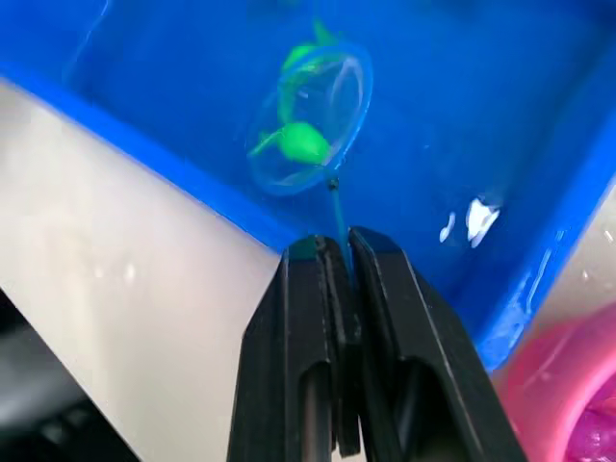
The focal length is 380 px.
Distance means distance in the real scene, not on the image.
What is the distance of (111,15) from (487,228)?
256 millimetres

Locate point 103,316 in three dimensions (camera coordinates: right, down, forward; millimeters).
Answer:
(-131, 54, 235)

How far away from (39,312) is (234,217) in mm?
208

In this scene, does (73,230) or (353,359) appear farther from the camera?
(73,230)

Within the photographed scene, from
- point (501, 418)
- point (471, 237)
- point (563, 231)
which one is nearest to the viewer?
point (501, 418)

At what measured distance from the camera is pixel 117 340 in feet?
0.751

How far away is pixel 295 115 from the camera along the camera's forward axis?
0.183 m

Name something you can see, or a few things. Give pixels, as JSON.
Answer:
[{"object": "net", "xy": [313, 120]}]

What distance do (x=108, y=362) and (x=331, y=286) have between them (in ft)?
0.714

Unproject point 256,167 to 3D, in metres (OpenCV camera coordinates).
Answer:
(-0.027, -0.031, 0.189)

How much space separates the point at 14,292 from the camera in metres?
0.265

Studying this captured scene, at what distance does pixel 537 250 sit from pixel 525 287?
0.45 inches

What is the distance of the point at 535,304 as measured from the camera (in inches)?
4.15

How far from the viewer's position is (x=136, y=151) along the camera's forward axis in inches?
6.04

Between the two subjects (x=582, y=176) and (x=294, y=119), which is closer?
(x=582, y=176)

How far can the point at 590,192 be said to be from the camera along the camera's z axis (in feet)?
0.356

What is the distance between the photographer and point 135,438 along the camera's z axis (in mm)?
214

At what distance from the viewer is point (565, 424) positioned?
4.26 inches
